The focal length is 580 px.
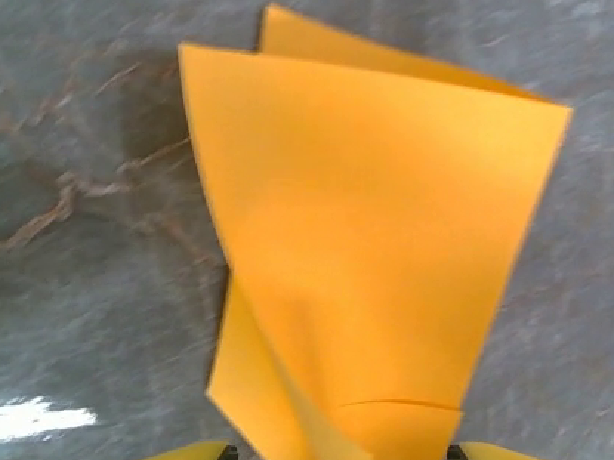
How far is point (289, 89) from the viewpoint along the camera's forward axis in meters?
0.133

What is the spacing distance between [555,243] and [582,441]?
0.131 meters

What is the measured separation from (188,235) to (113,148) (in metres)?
0.026

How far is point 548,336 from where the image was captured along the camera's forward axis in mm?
247

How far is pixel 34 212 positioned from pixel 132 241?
0.021 m

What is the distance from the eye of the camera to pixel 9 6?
107 mm

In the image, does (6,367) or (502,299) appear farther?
(502,299)

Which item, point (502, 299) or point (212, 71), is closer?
point (212, 71)

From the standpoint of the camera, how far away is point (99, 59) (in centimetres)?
11.7

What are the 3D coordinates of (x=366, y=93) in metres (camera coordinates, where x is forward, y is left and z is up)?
(0.136, -0.014, 0.031)

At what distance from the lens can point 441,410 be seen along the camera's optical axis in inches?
6.99

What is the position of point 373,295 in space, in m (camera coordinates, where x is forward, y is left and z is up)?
(0.156, -0.018, -0.018)

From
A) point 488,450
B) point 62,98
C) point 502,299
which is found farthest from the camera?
point 502,299

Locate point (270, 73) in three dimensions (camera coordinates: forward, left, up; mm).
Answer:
(131, 8, 35)

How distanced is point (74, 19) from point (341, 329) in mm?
96

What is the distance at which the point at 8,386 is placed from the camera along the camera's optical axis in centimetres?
12.1

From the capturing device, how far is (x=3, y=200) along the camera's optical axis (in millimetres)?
113

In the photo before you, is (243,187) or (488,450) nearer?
(488,450)

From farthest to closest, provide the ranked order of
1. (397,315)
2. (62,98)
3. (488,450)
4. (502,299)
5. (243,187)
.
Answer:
(502,299) > (397,315) > (243,187) > (62,98) > (488,450)

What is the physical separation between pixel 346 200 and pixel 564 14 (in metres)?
0.120

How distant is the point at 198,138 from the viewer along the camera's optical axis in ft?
0.430

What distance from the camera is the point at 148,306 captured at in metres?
0.135

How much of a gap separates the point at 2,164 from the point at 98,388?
0.053m
